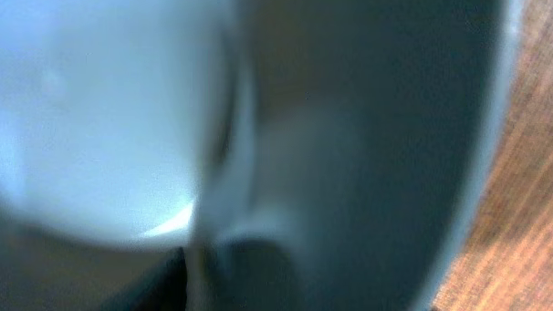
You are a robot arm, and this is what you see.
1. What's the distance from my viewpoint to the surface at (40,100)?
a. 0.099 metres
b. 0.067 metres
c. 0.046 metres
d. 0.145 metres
a
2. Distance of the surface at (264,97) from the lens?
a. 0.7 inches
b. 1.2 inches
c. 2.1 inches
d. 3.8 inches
d
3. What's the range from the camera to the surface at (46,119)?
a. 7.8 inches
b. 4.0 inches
b
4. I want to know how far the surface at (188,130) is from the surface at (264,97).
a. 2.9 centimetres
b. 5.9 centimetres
a
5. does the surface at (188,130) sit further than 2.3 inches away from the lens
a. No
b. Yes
b
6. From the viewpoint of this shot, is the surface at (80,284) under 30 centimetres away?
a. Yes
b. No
a
